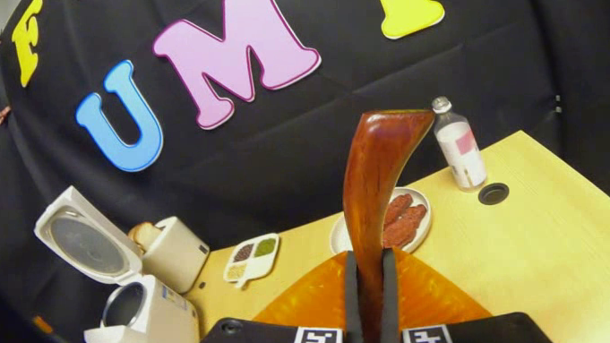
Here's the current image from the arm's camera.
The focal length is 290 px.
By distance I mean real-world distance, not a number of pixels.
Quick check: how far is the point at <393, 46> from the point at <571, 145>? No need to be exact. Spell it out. sixty-seven centimetres
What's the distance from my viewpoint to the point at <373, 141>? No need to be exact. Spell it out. ten centimetres
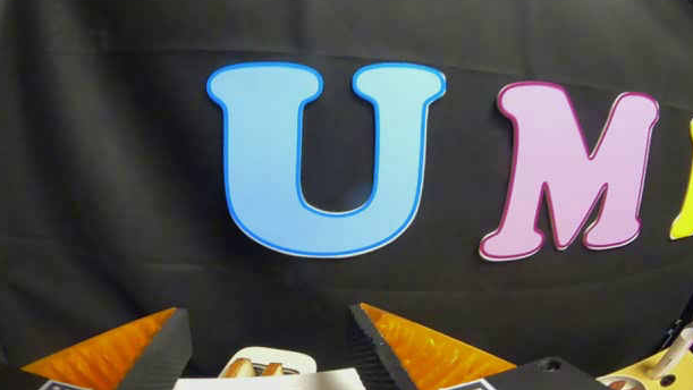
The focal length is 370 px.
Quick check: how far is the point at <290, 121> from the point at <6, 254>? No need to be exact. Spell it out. sixty centimetres
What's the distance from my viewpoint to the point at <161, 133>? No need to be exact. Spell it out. forty-three centimetres
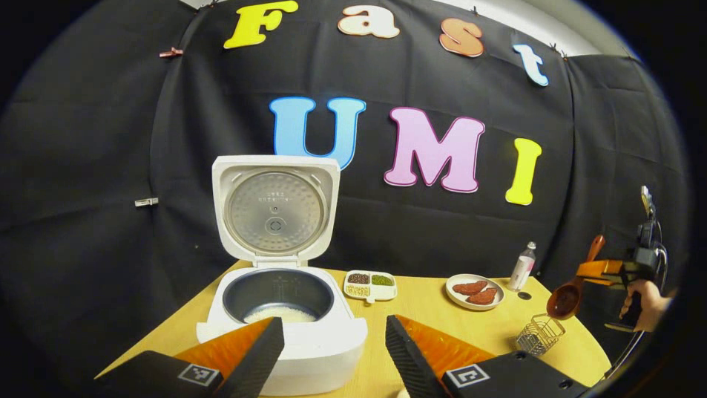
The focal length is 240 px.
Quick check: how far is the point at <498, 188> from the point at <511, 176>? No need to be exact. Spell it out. eight centimetres
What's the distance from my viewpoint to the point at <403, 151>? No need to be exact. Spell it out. seventy-four centimetres
